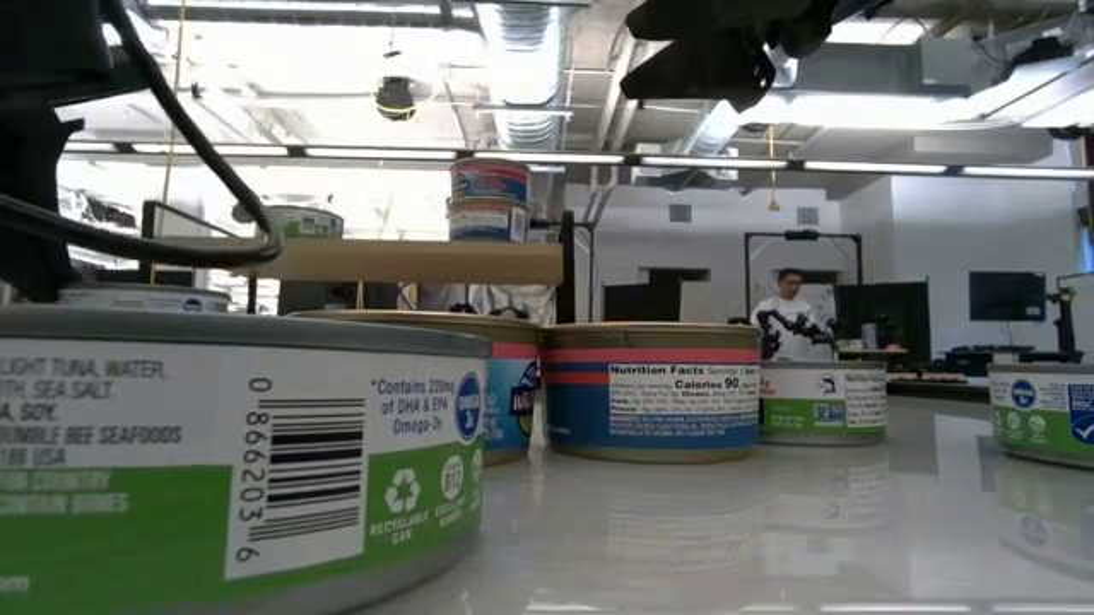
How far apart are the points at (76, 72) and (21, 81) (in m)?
0.020
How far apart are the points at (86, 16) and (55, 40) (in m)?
0.015
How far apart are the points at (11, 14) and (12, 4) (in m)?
0.003
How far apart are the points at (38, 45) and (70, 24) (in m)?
0.014
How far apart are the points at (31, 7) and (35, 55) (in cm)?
1.5
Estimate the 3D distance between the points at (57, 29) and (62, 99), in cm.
9.4
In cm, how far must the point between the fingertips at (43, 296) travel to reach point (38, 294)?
0.8
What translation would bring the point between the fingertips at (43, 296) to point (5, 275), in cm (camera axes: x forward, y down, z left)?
-1.6, -0.9, 0.2
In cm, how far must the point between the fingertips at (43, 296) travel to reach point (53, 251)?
2.2
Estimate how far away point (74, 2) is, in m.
0.196
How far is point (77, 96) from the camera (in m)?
0.272
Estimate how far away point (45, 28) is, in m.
0.190
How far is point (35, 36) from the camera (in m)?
0.187
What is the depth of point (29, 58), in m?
0.188
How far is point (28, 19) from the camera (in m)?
0.184
